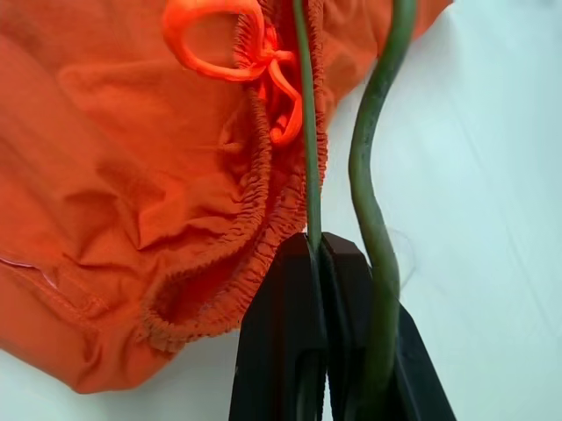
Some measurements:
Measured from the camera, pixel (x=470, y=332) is 24.1 centimetres away.
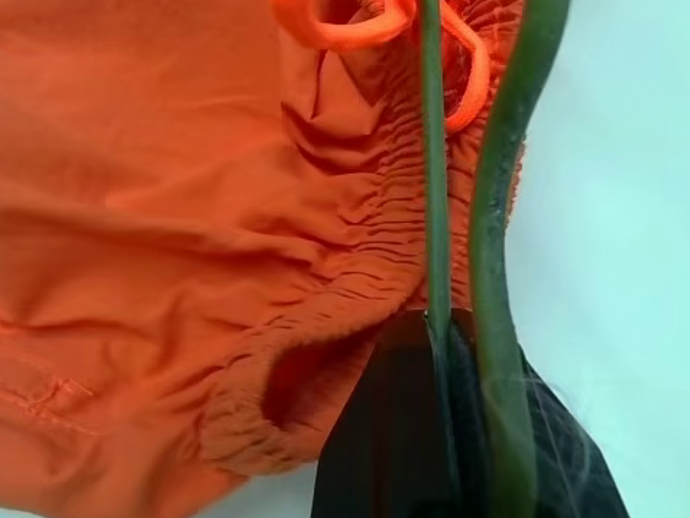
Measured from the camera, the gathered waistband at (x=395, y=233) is 10.6 centimetres away.
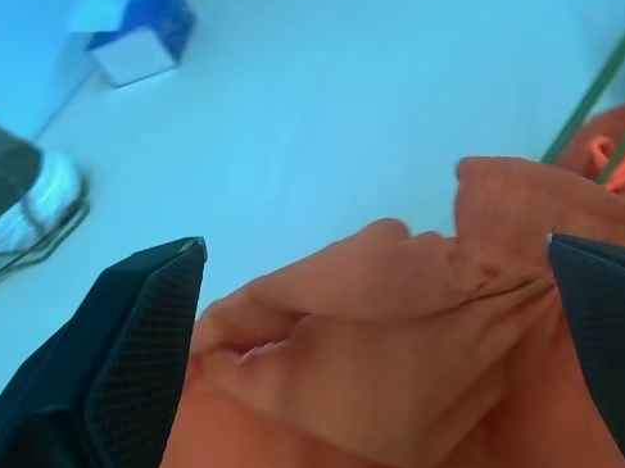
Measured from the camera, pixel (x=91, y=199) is 46.9 centimetres away.
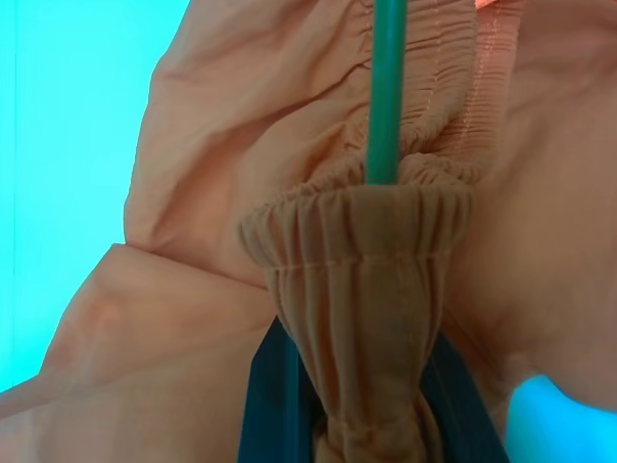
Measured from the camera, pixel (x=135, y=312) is 10.9 centimetres away.
